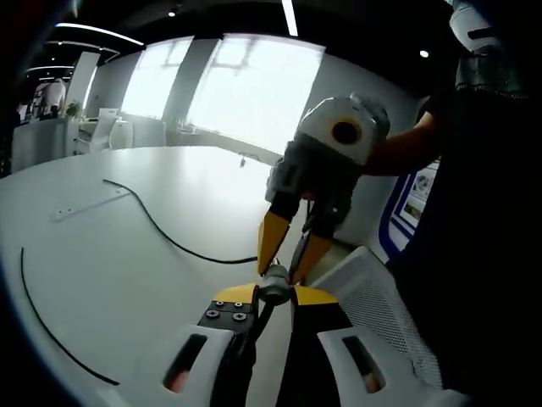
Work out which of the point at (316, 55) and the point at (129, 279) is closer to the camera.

the point at (129, 279)

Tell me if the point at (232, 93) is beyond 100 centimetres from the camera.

yes

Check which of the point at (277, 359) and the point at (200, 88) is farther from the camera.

the point at (200, 88)

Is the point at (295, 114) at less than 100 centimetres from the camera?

no

